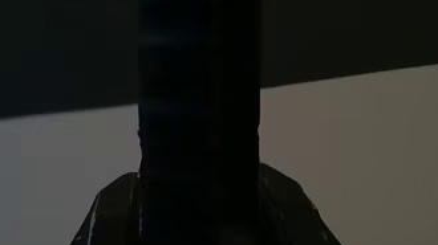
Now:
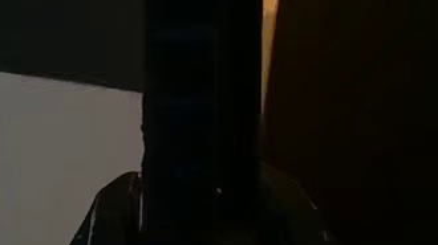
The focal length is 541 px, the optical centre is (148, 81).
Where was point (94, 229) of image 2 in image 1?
on the gripper
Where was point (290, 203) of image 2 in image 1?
on the gripper
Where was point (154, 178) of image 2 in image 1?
on the gripper
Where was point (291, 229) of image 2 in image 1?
on the gripper
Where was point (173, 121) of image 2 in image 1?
on the gripper
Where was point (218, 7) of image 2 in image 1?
on the gripper
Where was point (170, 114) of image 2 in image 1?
on the gripper
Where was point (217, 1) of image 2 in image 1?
on the gripper
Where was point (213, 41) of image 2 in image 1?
on the gripper
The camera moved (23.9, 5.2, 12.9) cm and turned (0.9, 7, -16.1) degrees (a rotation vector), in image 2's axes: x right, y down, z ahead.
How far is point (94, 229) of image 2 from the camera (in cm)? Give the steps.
Match in image 1: it moves with the camera, so can't triangulate
Depth by eye ≈ 7.6 cm
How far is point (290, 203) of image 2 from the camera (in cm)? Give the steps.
Match in image 1: it moves with the camera, so can't triangulate
Depth by eye ≈ 7.9 cm
